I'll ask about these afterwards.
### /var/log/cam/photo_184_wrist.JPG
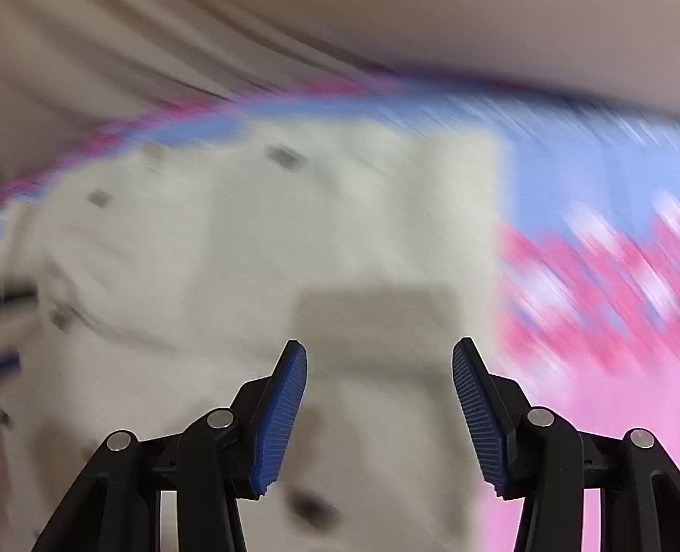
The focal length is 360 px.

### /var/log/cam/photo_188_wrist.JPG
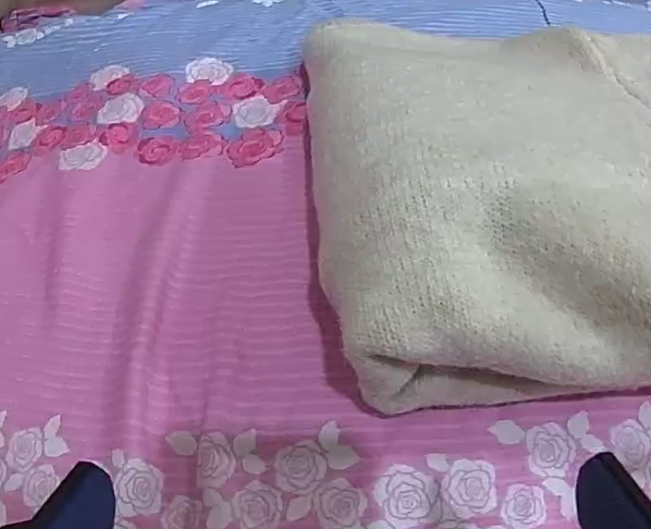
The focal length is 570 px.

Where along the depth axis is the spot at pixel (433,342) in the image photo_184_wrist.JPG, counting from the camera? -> Approximately 173 mm
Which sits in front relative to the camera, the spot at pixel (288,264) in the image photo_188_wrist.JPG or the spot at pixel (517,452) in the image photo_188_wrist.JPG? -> The spot at pixel (517,452) in the image photo_188_wrist.JPG
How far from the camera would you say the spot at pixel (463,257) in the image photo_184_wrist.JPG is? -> Approximately 194 mm
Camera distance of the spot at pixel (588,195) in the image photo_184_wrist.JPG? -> Approximately 217 mm
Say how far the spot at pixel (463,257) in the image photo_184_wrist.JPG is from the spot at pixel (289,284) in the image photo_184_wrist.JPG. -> Approximately 100 mm
